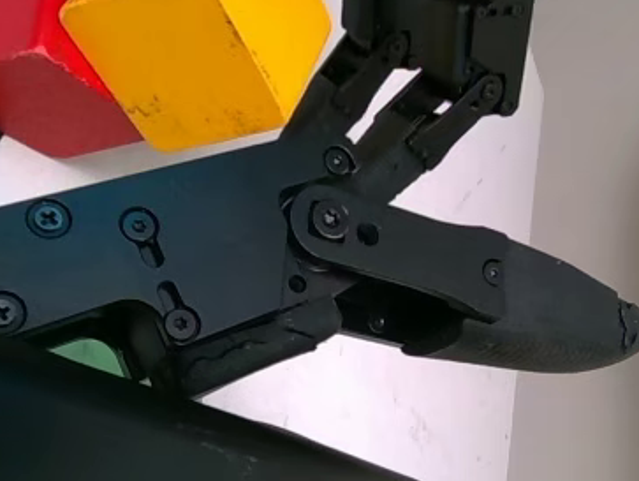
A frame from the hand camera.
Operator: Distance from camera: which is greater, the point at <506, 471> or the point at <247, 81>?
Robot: That's the point at <506, 471>.
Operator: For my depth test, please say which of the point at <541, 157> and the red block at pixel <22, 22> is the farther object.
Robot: It would be the point at <541, 157>.
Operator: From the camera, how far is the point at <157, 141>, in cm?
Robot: The point at <157, 141> sits about 21.5 cm away.
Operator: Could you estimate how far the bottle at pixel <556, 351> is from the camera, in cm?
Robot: This image doesn't seem to have a bottle in it.
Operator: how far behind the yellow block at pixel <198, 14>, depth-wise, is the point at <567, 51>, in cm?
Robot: 122.1 cm behind.
